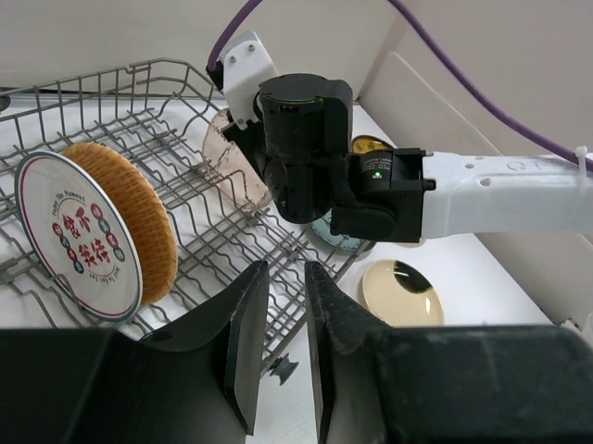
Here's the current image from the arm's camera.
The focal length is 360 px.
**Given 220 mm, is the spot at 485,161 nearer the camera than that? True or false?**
False

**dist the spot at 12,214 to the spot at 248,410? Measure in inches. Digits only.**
18.1

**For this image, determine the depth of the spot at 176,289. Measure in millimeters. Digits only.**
448

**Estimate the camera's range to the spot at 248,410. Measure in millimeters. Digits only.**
99

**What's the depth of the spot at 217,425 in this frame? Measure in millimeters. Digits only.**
71

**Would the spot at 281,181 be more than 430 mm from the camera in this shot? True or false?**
False

